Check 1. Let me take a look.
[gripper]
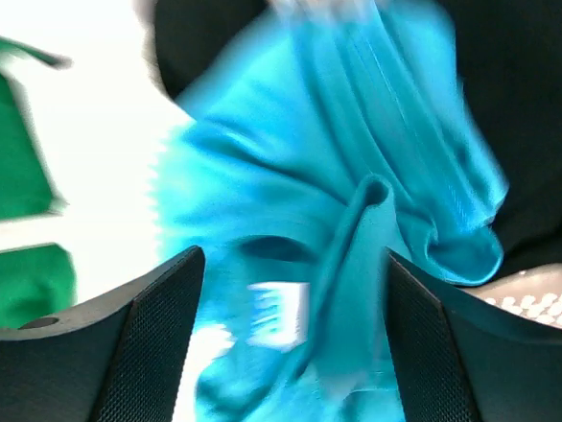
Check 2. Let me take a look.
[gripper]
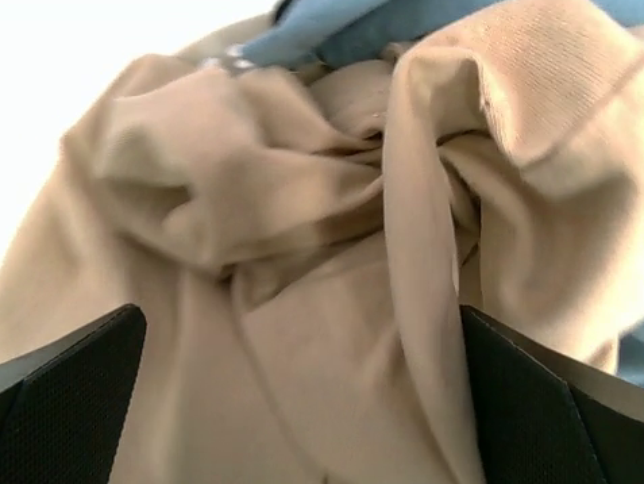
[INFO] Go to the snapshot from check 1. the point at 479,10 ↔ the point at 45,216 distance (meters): 0.368
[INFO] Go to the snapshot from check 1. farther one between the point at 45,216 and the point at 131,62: point at 45,216
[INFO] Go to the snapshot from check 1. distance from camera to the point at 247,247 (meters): 0.185
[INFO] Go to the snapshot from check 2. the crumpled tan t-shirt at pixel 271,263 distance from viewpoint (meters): 0.170
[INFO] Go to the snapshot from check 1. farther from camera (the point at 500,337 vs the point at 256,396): point at 256,396
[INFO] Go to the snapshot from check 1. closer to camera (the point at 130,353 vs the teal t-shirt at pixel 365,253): point at 130,353
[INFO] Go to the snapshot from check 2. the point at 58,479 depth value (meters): 0.098
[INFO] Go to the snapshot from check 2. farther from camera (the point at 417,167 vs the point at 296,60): point at 296,60
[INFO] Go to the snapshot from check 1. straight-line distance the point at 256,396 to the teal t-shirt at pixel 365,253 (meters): 0.085
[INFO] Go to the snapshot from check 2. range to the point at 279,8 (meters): 0.177
